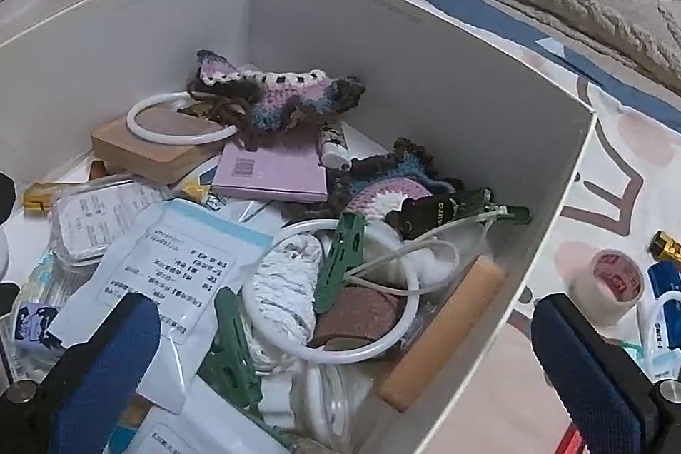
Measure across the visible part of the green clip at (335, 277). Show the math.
Actual span ~ 5.2 cm
Endpoints: (322, 313), (360, 215)
Apparent span = sqrt((360 - 322)**2 + (313 - 215)**2) = 105 px
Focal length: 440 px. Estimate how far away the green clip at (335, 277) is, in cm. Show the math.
Distance = focal length * actual span / apparent span = 440 * 5.2 / 105 = 21.8 cm
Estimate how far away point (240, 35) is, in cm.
34.0
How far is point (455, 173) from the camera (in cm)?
28.9
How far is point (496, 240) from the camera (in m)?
0.226
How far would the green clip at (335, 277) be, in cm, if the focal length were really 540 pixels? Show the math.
Distance = focal length * actual span / apparent span = 540 * 5.2 / 105 = 26.7 cm
